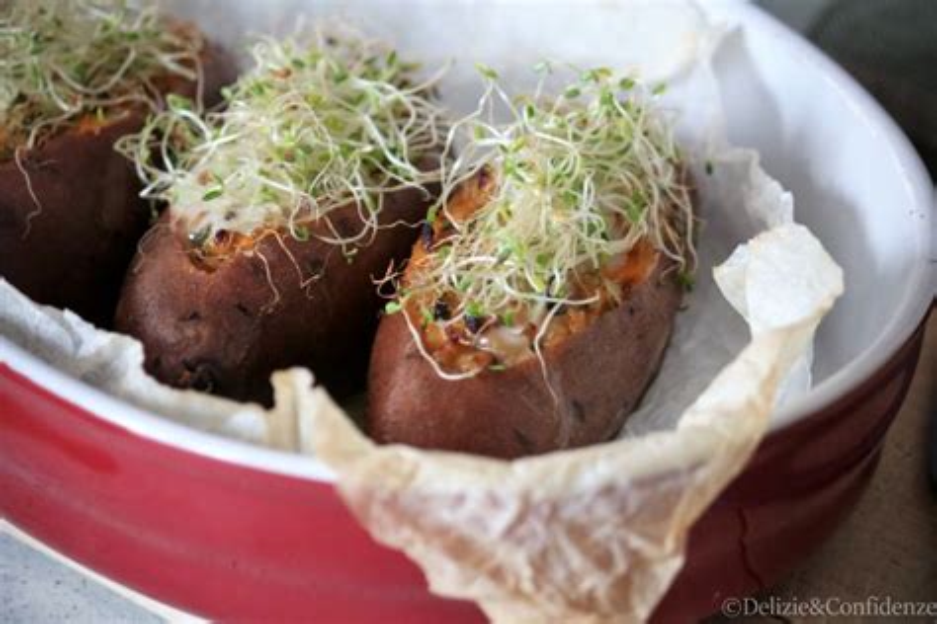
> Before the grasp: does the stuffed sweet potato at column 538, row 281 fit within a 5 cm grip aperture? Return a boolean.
false
